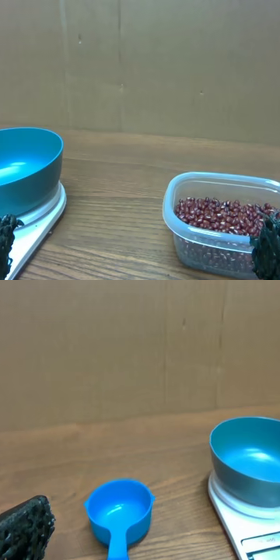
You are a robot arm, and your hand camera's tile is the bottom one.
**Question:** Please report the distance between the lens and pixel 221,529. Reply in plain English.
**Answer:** From the viewpoint of this photo, pixel 221,529 is 35 cm away.

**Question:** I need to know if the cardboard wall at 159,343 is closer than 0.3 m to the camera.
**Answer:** No

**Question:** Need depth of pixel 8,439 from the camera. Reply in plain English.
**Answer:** The depth of pixel 8,439 is 60 cm.

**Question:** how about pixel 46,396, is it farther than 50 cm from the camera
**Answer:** Yes

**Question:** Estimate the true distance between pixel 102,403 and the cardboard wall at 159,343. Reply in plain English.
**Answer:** Taking depth into account, pixel 102,403 and the cardboard wall at 159,343 are 21 cm apart.

